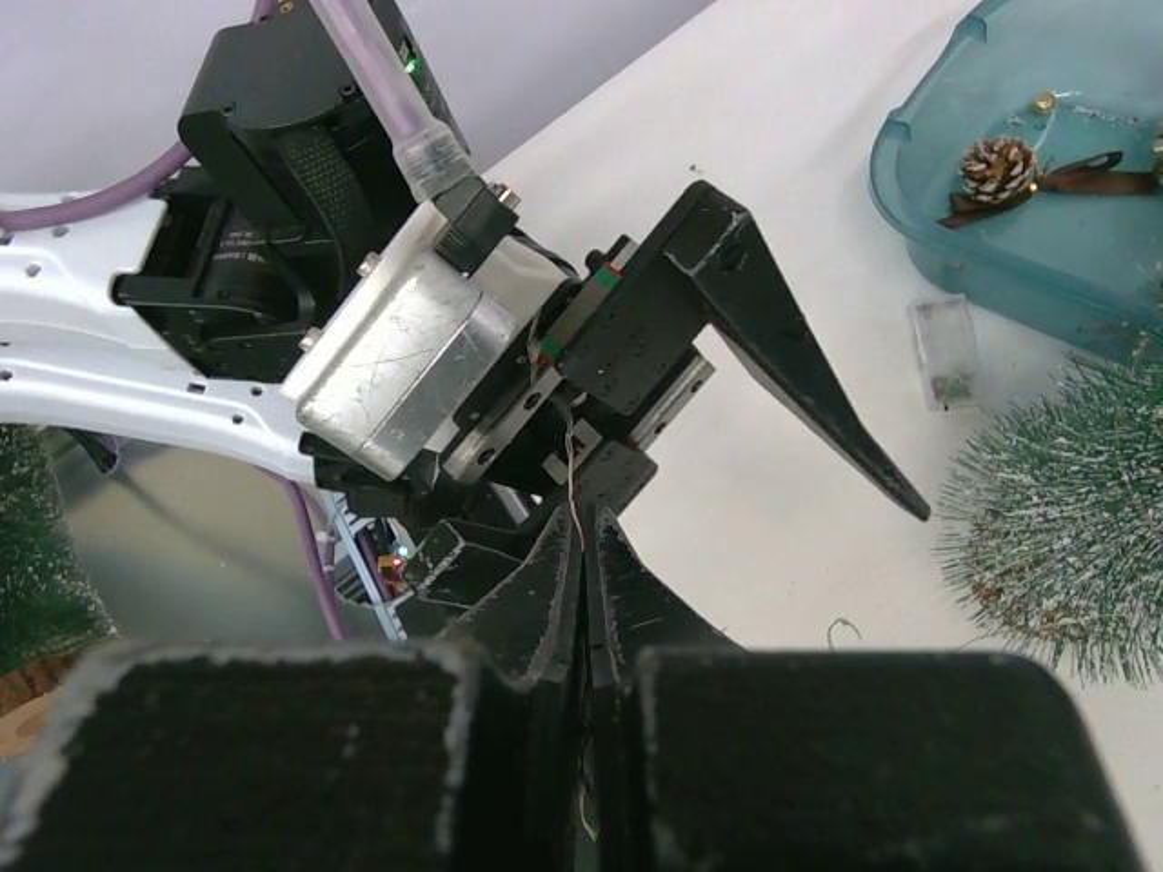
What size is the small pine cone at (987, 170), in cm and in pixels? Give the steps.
Actual size ≈ 4.6 cm
Opposite edges: (962, 170), (1034, 170)
Size in the image = 1034 − 962 = 72 px
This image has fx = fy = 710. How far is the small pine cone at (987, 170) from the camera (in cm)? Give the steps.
Depth = focal length × actual size ÷ size in the image = 710 × 4.6 ÷ 72 = 45.4 cm
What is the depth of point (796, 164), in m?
0.57
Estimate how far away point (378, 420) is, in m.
0.15
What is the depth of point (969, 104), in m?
0.50
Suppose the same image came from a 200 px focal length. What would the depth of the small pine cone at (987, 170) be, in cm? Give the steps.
Depth = focal length × actual size ÷ size in the image = 200 × 4.6 ÷ 72 = 12.8 cm
